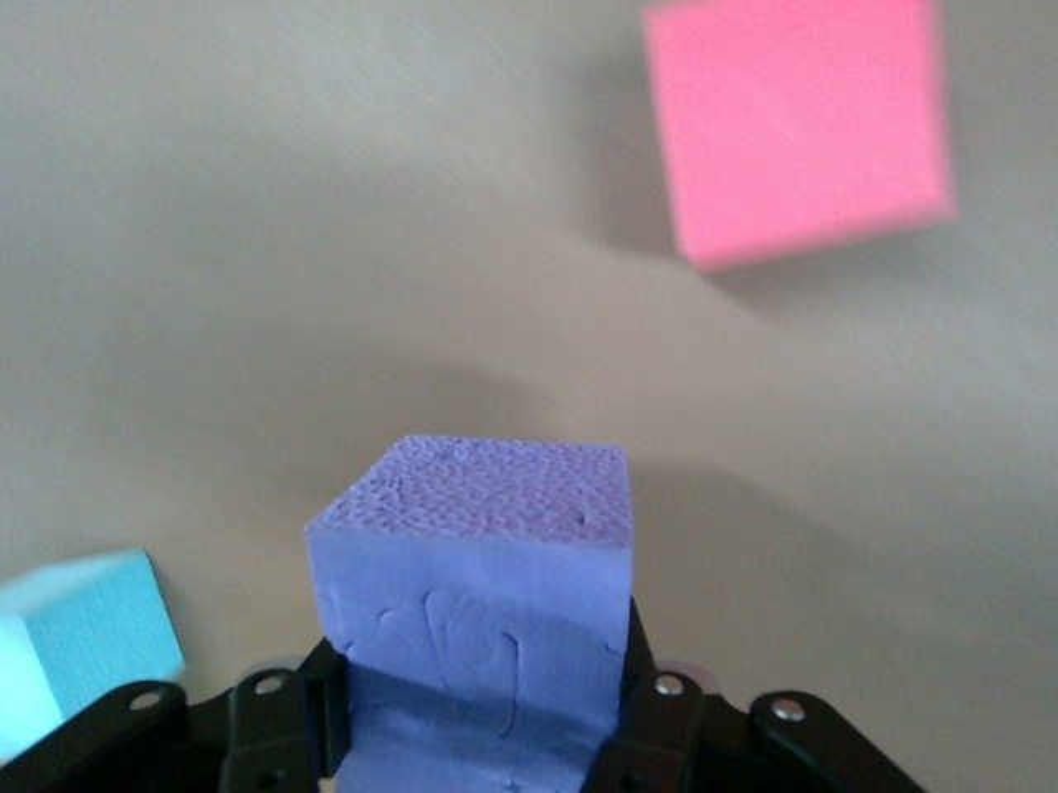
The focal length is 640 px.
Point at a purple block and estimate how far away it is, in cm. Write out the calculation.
Pixel: (471, 562)
Edge pixels: (319, 614), (627, 614)
Size in pixels = 627 - 319 = 308 px
Physical size ≈ 5.6 cm
Depth = focal length × physical size / size in pixels = 640 × 5.6 / 308 = 11.6 cm
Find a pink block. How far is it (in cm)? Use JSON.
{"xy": [802, 128], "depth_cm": 14.9}
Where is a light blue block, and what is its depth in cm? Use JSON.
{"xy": [86, 628], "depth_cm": 25.6}
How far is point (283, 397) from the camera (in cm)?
25.8
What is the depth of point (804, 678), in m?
0.24
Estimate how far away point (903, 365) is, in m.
0.21
